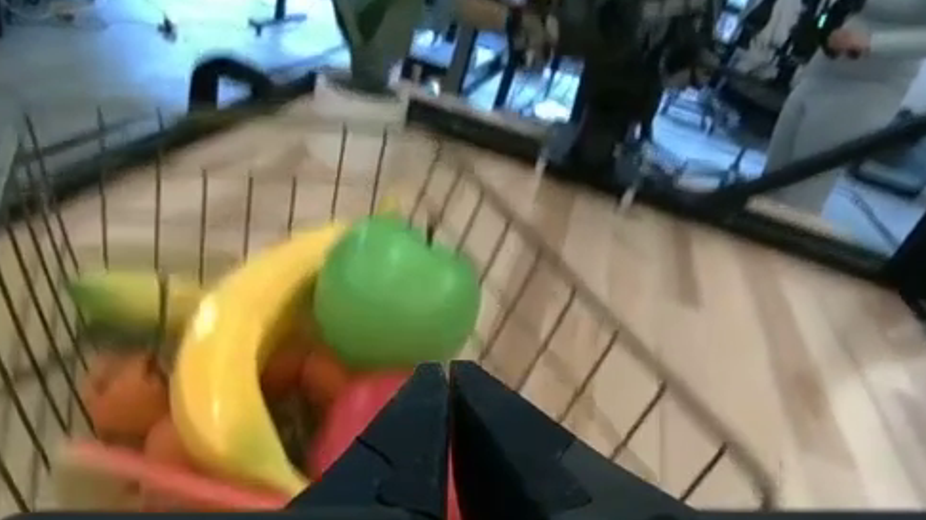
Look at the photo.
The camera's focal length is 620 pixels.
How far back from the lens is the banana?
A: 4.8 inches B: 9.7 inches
B
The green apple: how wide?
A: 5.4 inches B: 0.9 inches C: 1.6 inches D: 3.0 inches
D
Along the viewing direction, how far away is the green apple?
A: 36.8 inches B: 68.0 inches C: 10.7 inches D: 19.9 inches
C
